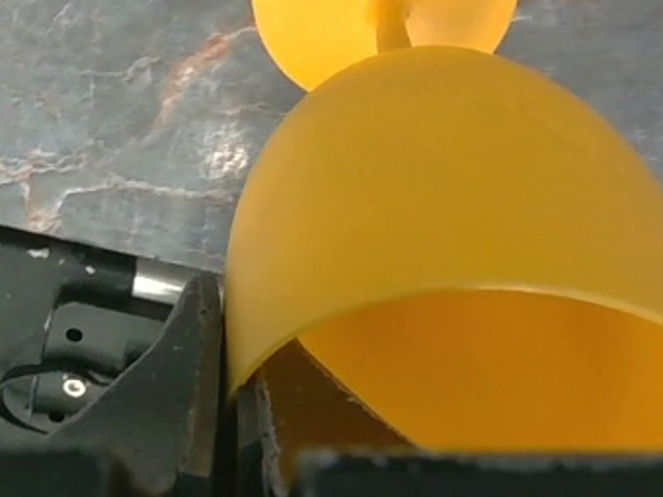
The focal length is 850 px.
Checking: how far is pixel (x=125, y=176) from my camera right now, in cm? Just the number.
28.3
Which would the camera see as farther away: pixel (x=642, y=425) or pixel (x=45, y=283)?
pixel (x=45, y=283)
How much is the distance from pixel (x=45, y=283) to pixel (x=125, y=176), in cm? Just the number.
5.4
the depth at pixel (x=213, y=369), in cm? Just the number.
10.1
Length of the straight line joining pixel (x=642, y=425) and pixel (x=451, y=182), in cm? Just the number.
5.5
